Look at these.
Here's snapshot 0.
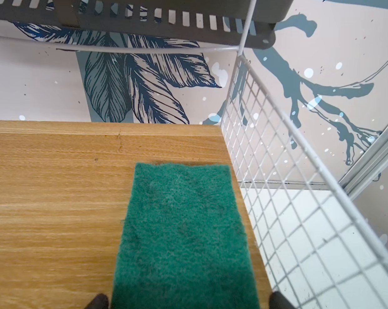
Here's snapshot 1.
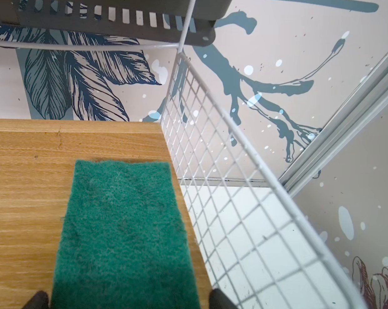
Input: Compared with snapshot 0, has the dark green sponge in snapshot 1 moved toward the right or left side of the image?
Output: Left.
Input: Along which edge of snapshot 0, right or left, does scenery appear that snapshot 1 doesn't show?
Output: Left.
